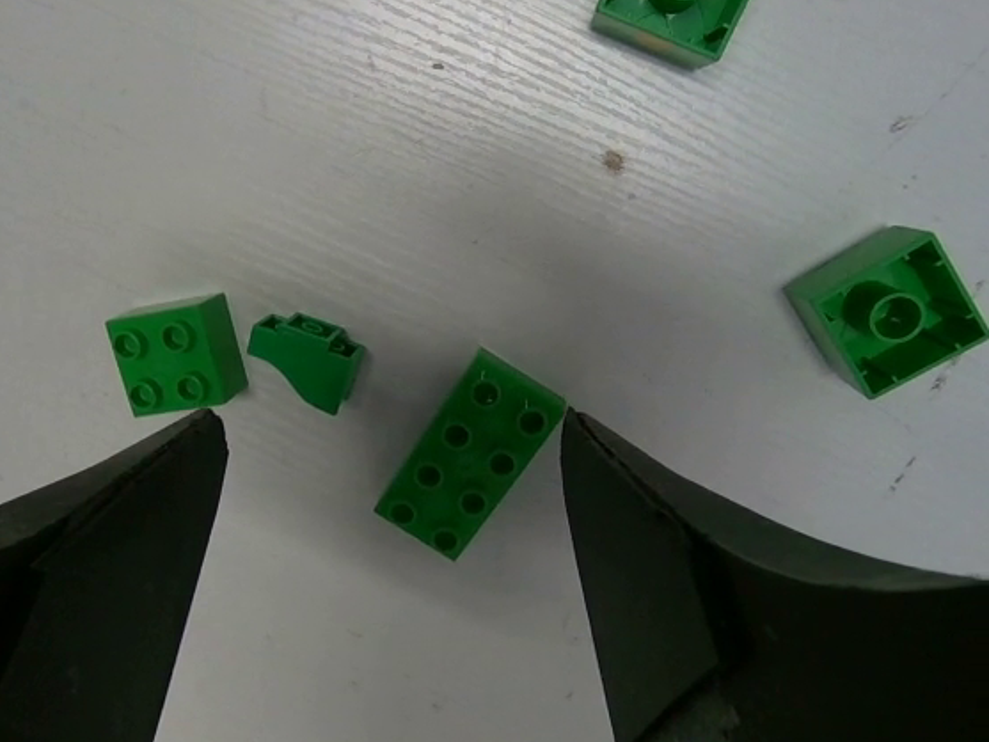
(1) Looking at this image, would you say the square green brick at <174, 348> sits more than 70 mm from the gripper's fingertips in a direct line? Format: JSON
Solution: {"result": true}
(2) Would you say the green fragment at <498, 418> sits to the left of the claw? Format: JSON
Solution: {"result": false}
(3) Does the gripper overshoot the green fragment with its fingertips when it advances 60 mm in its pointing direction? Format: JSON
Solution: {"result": true}
